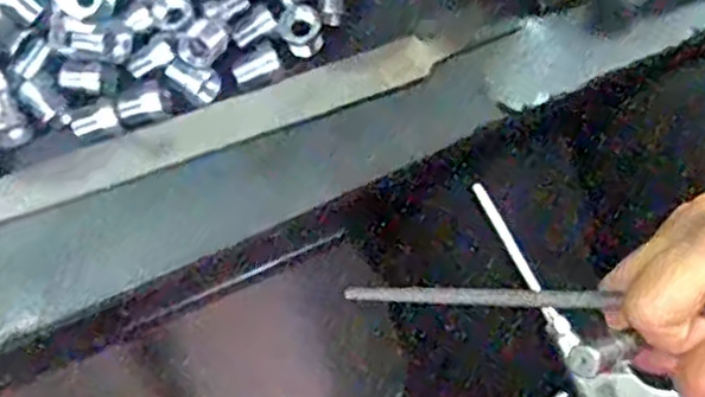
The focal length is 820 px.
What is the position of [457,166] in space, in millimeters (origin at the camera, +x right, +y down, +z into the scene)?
(57, -17, 434)

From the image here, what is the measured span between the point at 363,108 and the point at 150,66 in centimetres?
11.0

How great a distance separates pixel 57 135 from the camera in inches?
16.79

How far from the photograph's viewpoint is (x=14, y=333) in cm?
41.4

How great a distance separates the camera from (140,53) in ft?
1.383

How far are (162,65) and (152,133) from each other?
3.5 cm

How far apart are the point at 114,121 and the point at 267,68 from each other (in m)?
0.079

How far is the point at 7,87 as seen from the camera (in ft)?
1.397

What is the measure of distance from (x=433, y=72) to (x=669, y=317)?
19.5 cm

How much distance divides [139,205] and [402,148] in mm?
137

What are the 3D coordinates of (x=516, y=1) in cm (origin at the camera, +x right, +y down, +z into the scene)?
(9.0, -10.7, 43.4)

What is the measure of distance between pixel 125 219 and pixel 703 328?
0.926ft

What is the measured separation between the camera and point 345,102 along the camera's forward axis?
1.390ft

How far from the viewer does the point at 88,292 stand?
1.395ft

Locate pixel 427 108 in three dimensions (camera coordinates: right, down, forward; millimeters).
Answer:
(40, -47, 422)

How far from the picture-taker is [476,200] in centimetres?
43.9

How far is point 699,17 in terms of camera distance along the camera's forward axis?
43.4 centimetres

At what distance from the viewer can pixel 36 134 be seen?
42.6 cm
